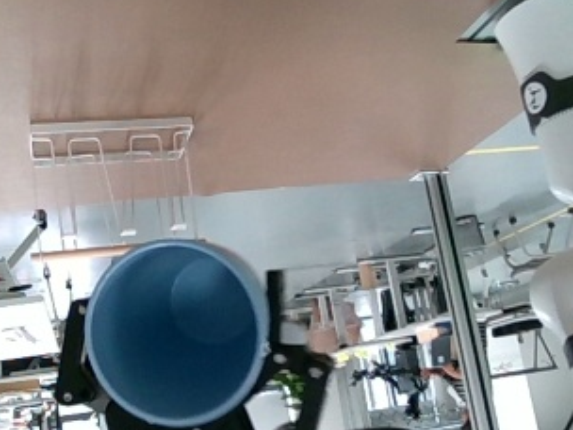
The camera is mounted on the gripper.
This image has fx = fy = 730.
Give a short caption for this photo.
Gripper holding a blue cup

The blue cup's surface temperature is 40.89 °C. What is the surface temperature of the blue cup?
The blue cup's surface temperature is 40.89 °C.

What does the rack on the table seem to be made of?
It seems to be made of thin white-coated metal wire.

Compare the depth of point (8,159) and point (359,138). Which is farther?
point (359,138)

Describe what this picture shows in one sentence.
A black gripper holds a blue cup near a pinkish-tan tabletop with a white wire rack on it, in a cluttered room that appears upside down or tilted.

